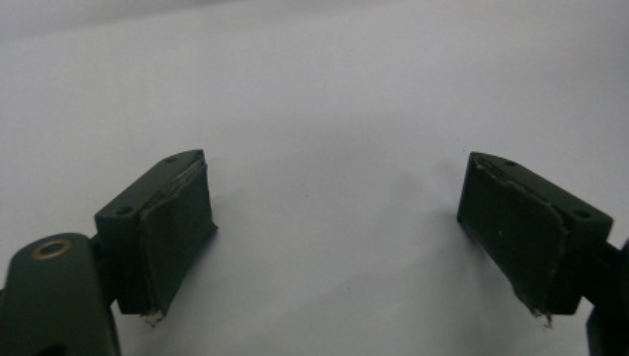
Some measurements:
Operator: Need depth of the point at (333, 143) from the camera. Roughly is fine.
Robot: 5 inches.
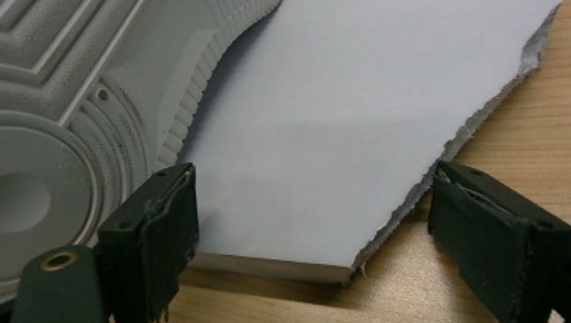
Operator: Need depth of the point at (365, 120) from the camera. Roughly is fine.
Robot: 5 inches.
